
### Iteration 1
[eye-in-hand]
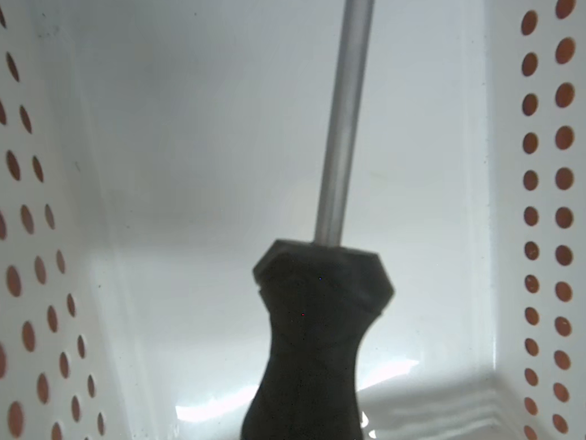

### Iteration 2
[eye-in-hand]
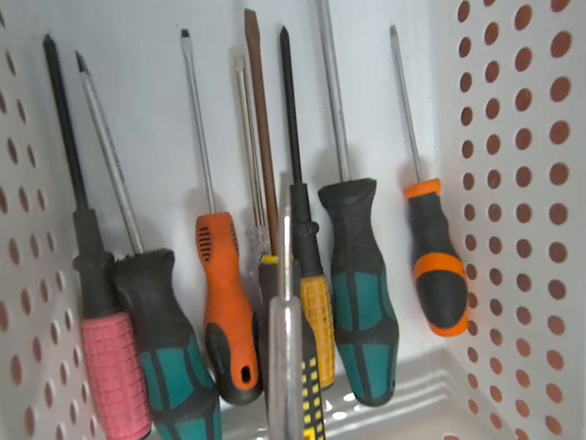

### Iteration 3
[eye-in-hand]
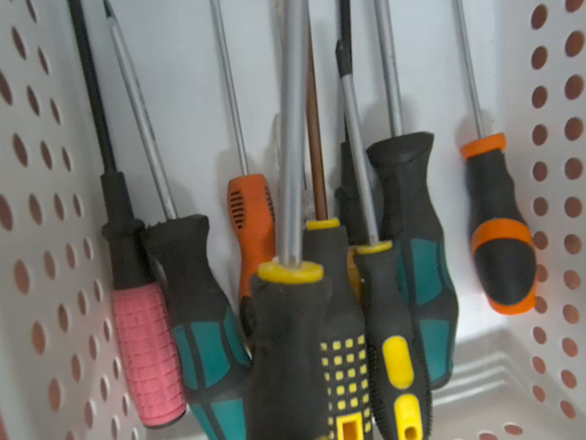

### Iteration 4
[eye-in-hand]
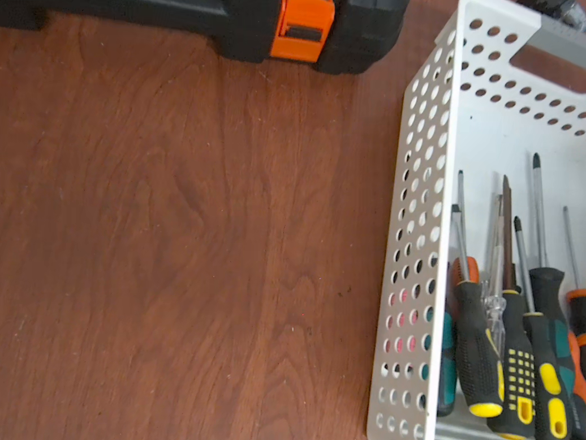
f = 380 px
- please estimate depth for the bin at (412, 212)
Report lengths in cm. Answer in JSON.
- {"estimate_cm": 26.2}
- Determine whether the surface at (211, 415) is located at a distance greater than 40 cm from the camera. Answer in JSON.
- {"estimate": false}
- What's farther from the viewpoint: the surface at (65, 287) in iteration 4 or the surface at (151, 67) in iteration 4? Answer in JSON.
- {"estimate": "surface at (151, 67) in iteration 4"}
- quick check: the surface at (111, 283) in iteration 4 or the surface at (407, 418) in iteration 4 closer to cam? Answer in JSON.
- {"estimate": "surface at (407, 418) in iteration 4"}
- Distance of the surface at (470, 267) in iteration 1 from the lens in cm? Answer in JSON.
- {"estimate_cm": 19.0}
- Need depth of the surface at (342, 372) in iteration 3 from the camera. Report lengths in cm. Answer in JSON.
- {"estimate_cm": 14.5}
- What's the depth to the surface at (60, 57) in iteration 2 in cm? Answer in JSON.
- {"estimate_cm": 16.5}
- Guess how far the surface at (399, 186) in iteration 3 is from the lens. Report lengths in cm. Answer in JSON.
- {"estimate_cm": 16.3}
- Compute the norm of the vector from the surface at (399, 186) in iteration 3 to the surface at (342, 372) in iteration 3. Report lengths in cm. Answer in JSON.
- {"estimate_cm": 7.5}
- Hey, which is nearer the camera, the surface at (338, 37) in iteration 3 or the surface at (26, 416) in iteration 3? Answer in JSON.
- {"estimate": "surface at (26, 416) in iteration 3"}
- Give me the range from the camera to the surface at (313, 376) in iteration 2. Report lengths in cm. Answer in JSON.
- {"estimate_cm": 16.2}
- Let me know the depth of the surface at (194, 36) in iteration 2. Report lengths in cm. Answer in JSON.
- {"estimate_cm": 17.9}
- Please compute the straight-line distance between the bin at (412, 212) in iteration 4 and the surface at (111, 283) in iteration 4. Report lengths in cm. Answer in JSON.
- {"estimate_cm": 20.2}
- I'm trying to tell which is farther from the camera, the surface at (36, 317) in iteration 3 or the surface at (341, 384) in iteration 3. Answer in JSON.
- {"estimate": "surface at (341, 384) in iteration 3"}
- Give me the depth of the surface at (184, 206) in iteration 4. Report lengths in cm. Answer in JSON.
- {"estimate_cm": 26.5}
